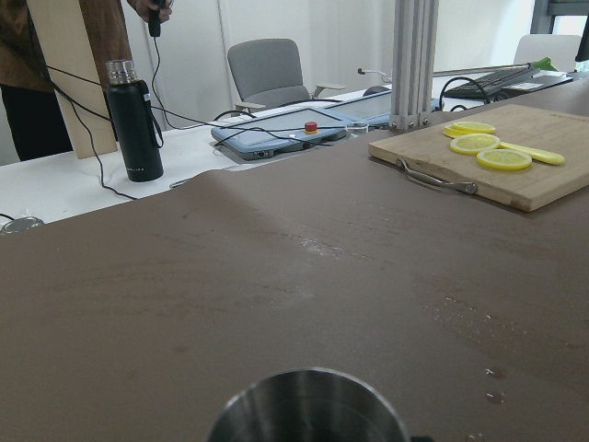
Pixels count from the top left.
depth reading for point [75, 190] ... 33 inches.
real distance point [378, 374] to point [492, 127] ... 18 inches.
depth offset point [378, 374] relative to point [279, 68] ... -77 inches.
